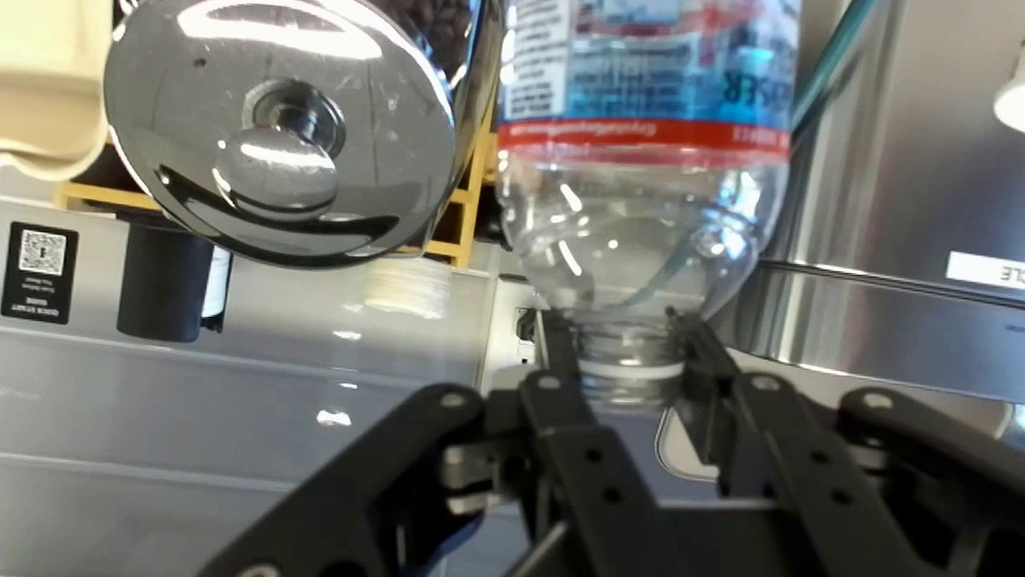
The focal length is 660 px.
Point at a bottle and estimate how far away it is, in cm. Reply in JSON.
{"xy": [653, 42], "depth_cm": 12.9}
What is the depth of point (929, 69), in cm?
29.7
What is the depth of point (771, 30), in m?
0.130
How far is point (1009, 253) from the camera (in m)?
0.304
